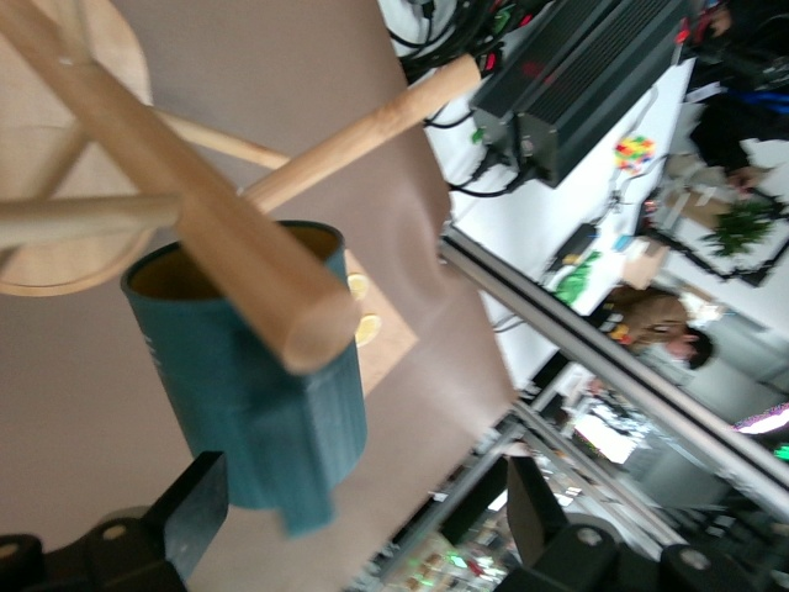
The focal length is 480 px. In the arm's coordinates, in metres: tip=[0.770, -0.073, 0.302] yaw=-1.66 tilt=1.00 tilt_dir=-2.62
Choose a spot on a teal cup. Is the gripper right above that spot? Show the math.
Teal cup: at (289, 431)
Where the gripper would land: (339, 449)
Error right in the picture: about -0.012 m
Error up in the picture: about 0.020 m
Picture right, in the arm's axes = (cos(yaw), sin(yaw)) = (cos(-1.66), sin(-1.66)) = (-0.089, -0.996)
Picture up, in the arm's axes = (-sin(yaw), cos(yaw)) = (0.996, -0.089)
Move = error right * picture right + error up * picture up = -0.012 * (-0.089, -0.996) + 0.020 * (0.996, -0.089) = (0.021, 0.010) m
New position = tip + move = (0.770, -0.073) + (0.021, 0.010) = (0.791, -0.063) m
Length of the move = sqrt(0.021^2 + 0.010^2) = 0.023 m
Lined up (within 0.02 m)? 0.023 >= 0.02, so no
